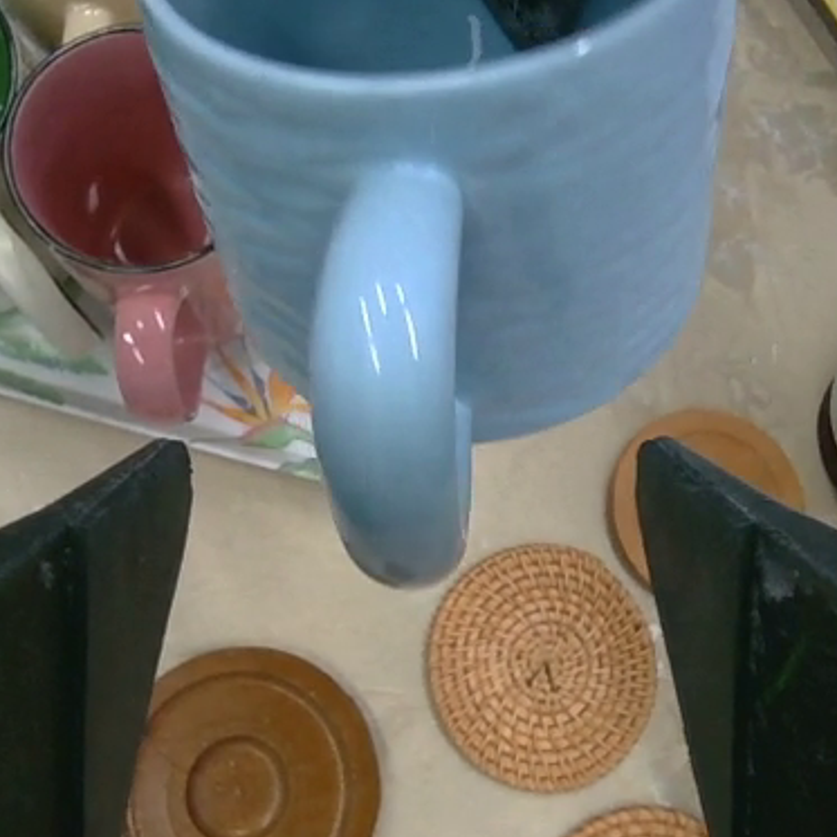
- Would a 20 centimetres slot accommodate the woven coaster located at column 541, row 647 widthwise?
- Yes.
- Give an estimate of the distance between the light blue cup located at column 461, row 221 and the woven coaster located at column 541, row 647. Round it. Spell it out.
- Twenty-nine centimetres.
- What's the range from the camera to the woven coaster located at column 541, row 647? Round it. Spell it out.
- Thirty-seven centimetres.
